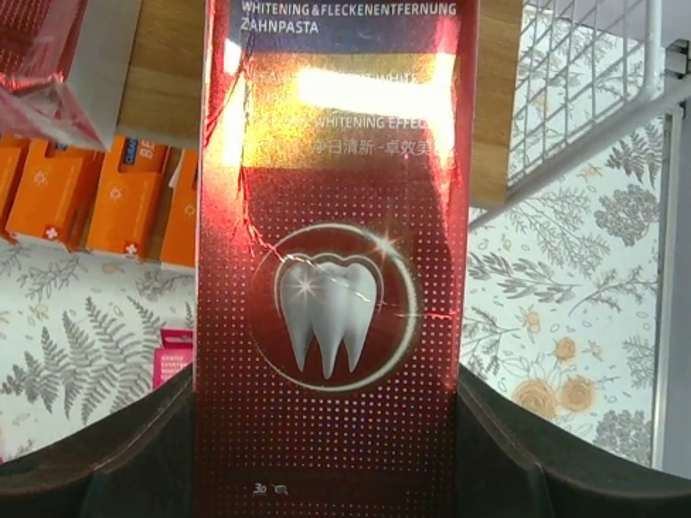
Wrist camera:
In camera coordinates, point (490, 415) has a depth of 97 mm.
The camera is separated from point (489, 53) by 216 mm.
The camera is separated from point (94, 255) by 415 mm.
The segment joining point (237, 493) and point (489, 53) has a length of 182 mm.
The depth at point (34, 470) is 68 mm.
Relative to the camera, point (237, 493) sits at a depth of 109 mm.
Between point (649, 190) and point (523, 418), the more distant from the lens is point (649, 190).
